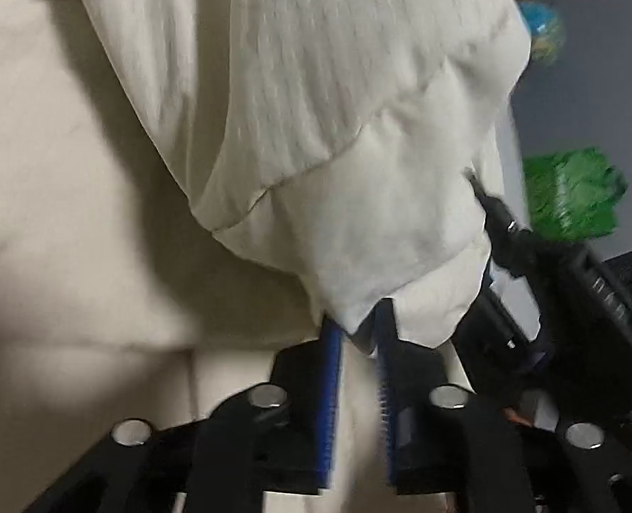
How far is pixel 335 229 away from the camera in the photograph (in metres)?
0.111

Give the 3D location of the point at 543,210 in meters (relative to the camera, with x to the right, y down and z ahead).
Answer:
(0.733, -0.138, 1.257)

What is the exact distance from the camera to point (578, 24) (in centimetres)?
135.7

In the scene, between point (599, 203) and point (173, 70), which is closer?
point (173, 70)

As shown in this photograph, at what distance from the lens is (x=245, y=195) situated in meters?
0.115

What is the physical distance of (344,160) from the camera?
0.103m

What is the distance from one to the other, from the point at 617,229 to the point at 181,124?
1.528 m

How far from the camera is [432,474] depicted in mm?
66

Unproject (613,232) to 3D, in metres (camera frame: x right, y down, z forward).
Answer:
(0.963, -0.055, 1.168)

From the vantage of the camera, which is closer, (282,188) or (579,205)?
(282,188)

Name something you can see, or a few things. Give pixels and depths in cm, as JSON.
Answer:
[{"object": "green bag", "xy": [573, 195], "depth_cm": 121.6}, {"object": "globe", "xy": [541, 32], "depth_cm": 120.3}]

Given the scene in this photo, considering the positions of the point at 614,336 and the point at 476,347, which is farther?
the point at 476,347

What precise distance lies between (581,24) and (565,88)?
1.030ft

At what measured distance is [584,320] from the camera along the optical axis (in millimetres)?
178

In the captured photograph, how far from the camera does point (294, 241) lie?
11.6 cm

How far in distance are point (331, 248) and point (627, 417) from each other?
0.663ft

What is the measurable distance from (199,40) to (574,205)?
1400 mm

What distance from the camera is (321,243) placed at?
0.113m
